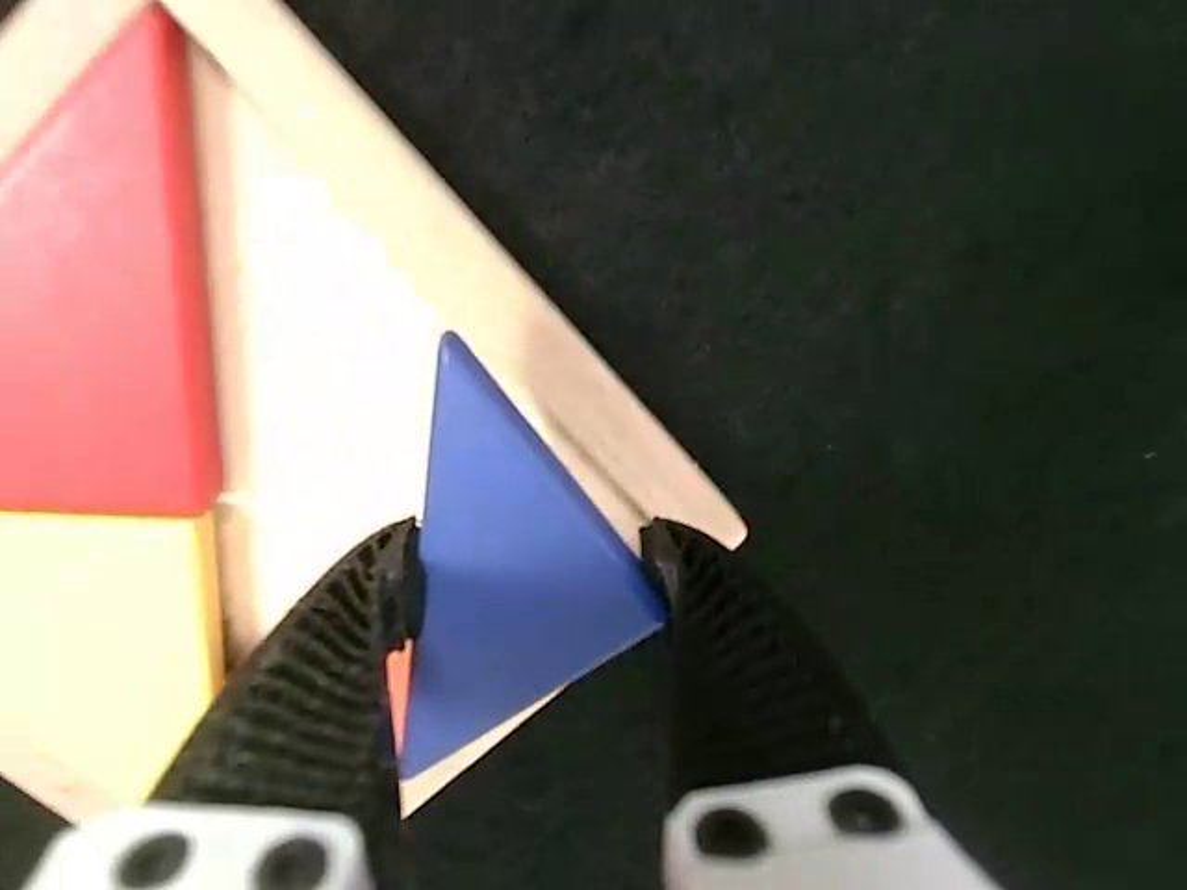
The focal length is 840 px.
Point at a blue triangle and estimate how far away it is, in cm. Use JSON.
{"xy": [503, 503], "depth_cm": 12.3}
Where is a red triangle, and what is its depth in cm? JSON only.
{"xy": [93, 279], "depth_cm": 12.3}
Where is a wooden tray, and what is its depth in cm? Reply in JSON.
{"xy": [585, 418], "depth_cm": 13.8}
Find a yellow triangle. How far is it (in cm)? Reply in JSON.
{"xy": [93, 633], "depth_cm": 14.0}
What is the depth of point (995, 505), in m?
0.15
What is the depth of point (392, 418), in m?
0.14
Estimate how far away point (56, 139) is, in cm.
11.7
